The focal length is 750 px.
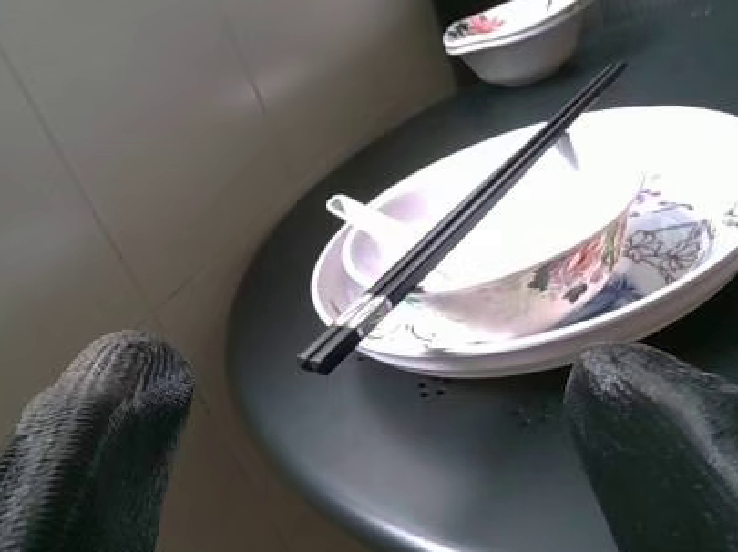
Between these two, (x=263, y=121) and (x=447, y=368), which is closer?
(x=447, y=368)

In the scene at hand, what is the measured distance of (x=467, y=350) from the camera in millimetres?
284

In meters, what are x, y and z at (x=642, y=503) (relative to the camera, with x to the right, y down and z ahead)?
(0.031, 0.026, 0.085)

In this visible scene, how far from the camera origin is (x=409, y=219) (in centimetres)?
39.5

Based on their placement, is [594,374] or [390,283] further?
[390,283]

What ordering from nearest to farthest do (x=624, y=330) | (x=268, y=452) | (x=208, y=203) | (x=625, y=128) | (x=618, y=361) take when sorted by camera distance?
(x=618, y=361), (x=624, y=330), (x=268, y=452), (x=625, y=128), (x=208, y=203)

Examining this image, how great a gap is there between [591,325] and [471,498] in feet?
0.248

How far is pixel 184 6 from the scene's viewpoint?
547 mm

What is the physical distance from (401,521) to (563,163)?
0.632ft

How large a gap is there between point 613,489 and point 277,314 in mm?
373

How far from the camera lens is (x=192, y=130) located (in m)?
0.541

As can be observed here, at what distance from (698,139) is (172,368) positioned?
1.153ft

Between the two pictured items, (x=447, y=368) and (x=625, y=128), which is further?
(x=625, y=128)

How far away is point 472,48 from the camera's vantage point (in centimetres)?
65.8

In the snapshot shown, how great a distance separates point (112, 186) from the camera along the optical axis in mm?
478

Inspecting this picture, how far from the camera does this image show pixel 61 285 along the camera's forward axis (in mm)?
442

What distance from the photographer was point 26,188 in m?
0.428

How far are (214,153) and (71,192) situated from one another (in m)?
0.132

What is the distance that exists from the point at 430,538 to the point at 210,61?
1.388ft

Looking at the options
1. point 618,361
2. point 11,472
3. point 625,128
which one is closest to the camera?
point 11,472

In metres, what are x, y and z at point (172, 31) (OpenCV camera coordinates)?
(-0.144, -0.177, 0.534)

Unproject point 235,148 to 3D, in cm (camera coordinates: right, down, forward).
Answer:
(-10.5, -9.9, 58.0)

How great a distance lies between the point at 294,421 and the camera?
35.0 centimetres
